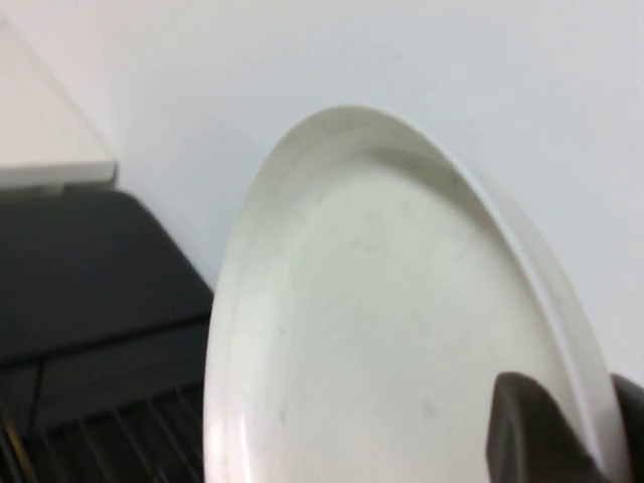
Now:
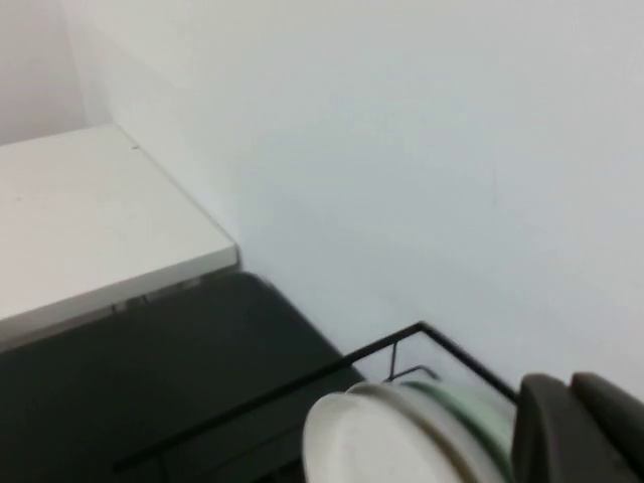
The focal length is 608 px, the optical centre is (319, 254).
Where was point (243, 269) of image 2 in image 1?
[117, 186]
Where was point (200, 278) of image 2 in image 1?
[64, 187]
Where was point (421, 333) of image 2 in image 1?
hidden
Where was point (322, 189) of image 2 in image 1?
[249, 128]
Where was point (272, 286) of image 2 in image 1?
[152, 212]
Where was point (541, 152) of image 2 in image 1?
[500, 152]
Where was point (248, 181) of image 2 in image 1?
[156, 96]
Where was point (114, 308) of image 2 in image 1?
out of view
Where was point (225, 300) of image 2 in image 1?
[108, 214]
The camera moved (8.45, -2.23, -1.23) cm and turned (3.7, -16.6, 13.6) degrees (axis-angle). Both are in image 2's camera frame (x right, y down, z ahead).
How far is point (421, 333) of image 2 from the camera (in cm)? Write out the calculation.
Same point in image 1: hidden, so can't triangulate
Depth ≈ 59.0 cm
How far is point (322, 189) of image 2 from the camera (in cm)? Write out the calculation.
Same point in image 1: (249, 128)
Lens distortion: small
With the camera's turn undone = (249, 128) rotated by (-3.7, 16.6, -13.6) degrees = (402, 167)
Disparity in x = 402 - 322 = 80 px
Pixels from centre = 402 - 319 = 83 px
Depth = (focal length * move right - pixels from centre * move ahead) / disparity = (608 * 8.45 - 83 * (-1.23)) / 80 = (5137.6 - (-102.09)) / 80 = 5239.69 / 80 = 65.5 cm
